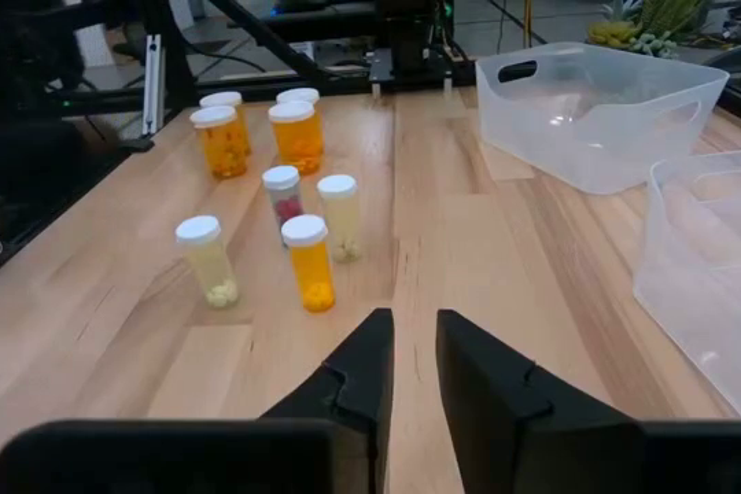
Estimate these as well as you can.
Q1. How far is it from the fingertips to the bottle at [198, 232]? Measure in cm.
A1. around 20.7 cm

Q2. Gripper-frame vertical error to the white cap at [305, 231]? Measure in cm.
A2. 2.7 cm down

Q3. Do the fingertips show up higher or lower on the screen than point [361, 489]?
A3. higher

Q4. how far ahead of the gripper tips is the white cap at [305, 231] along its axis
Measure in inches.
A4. around 6.1 in

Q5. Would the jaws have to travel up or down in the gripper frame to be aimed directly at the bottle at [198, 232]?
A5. down

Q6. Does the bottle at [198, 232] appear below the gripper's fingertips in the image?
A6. no

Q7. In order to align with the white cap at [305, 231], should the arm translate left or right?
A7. left

